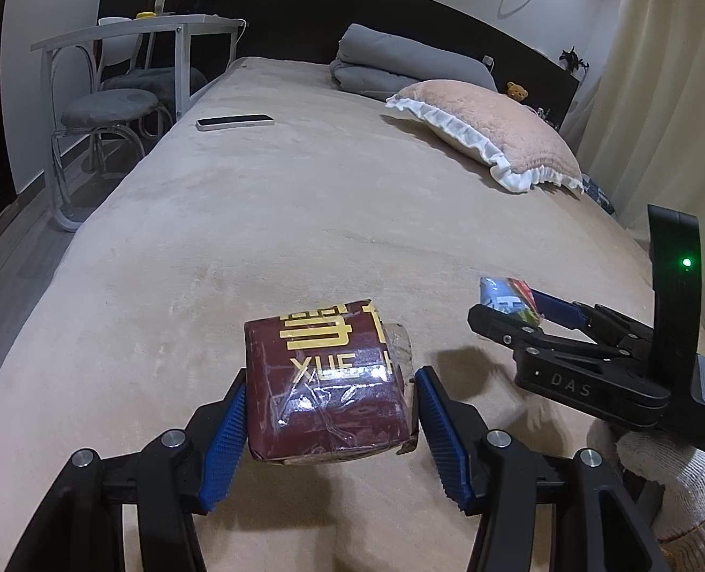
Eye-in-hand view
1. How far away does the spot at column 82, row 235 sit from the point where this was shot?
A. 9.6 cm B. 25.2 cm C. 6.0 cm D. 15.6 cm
B.
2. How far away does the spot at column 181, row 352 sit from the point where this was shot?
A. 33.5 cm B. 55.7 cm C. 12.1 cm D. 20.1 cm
D.
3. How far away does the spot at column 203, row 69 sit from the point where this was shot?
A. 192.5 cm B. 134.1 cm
B.
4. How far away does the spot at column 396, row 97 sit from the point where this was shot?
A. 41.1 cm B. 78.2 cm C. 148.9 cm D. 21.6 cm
B.
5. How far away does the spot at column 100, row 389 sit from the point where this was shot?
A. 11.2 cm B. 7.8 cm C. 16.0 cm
C.
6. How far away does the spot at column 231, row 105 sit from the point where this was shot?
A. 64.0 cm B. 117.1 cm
A.
